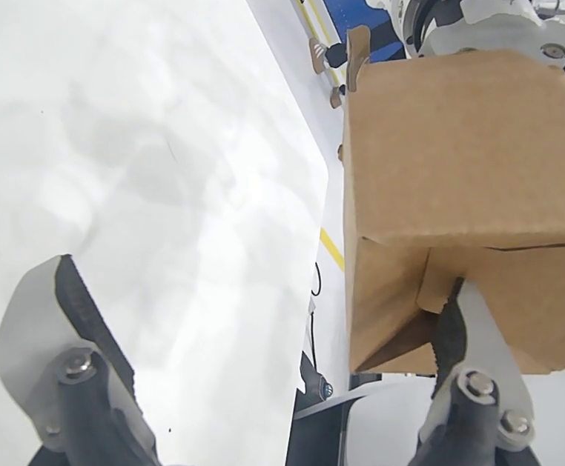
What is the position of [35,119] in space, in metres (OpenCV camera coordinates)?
(-0.160, -0.073, 0.230)

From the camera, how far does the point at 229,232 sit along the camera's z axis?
1.288 ft

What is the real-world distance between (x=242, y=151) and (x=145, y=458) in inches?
16.33

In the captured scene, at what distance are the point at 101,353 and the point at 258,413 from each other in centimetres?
32.2

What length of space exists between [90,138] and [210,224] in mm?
136

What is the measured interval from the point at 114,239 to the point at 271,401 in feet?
0.823

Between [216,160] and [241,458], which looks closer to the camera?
[241,458]

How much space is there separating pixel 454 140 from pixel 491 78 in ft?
0.145

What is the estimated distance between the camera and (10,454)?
16.9 centimetres

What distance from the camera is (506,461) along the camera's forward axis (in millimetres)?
69

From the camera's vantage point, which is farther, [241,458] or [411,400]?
[411,400]

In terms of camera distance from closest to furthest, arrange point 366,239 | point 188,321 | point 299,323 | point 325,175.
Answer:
point 366,239, point 188,321, point 299,323, point 325,175

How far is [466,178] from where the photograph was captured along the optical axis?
99 millimetres

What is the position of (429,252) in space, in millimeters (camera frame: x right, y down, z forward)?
(39, 5, 94)

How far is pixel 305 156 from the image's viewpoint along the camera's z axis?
64.5 centimetres

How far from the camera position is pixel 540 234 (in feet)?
0.280

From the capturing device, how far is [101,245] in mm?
251

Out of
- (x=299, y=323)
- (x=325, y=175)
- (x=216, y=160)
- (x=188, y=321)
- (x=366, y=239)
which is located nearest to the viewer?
(x=366, y=239)

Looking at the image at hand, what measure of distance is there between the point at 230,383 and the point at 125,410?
28.0cm

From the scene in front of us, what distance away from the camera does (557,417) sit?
355mm

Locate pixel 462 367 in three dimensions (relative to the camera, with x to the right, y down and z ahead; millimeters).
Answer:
(44, 33, 83)

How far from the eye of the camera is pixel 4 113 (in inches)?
8.42
